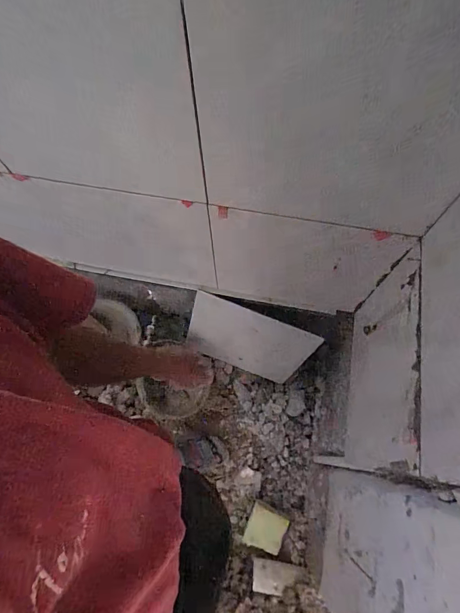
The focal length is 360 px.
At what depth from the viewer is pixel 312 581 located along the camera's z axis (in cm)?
110.6

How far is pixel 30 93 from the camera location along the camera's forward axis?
20.91 inches

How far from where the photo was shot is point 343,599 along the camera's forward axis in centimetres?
103.7

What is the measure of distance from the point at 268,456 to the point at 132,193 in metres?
1.058

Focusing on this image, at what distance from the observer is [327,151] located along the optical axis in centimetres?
53.7

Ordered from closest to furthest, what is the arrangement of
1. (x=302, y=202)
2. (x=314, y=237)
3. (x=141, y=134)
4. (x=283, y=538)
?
(x=141, y=134) → (x=302, y=202) → (x=314, y=237) → (x=283, y=538)

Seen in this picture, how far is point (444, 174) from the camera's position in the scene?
0.532m

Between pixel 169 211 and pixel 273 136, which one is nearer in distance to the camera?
pixel 273 136

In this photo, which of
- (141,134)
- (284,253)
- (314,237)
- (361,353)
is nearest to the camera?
(141,134)

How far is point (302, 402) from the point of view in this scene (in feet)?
4.536

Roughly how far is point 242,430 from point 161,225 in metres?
0.833

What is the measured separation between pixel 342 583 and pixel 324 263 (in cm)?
94.9

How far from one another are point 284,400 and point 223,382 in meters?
0.247

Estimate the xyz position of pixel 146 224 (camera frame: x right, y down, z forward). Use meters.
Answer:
(-0.189, -0.186, 0.819)

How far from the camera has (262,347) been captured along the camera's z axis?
1236 millimetres

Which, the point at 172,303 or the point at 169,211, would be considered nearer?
the point at 169,211

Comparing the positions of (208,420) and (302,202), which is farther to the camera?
(208,420)

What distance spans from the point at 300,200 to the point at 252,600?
1225 mm

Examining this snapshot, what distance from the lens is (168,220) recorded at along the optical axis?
774 mm

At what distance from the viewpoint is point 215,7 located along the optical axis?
23.7 cm

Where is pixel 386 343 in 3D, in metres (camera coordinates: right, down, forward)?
(0.452, 0.107, 1.037)

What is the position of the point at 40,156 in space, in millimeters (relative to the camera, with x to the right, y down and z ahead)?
(-346, -274, 657)

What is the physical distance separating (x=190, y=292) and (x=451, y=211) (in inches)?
34.15
